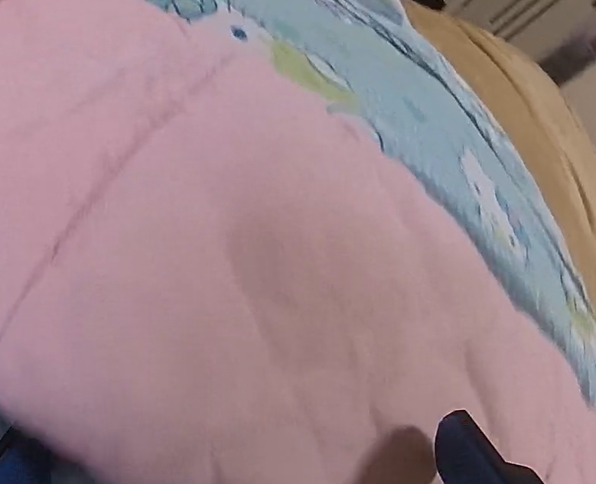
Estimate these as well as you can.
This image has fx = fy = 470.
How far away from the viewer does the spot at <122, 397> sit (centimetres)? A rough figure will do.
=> 8 cm.
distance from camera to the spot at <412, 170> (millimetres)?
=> 252 mm.
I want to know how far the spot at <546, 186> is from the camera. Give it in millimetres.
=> 491 mm.
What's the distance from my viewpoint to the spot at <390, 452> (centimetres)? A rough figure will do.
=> 11 cm.
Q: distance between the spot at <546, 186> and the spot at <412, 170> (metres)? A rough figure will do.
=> 0.33 m.
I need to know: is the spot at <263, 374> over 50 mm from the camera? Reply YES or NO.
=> YES.
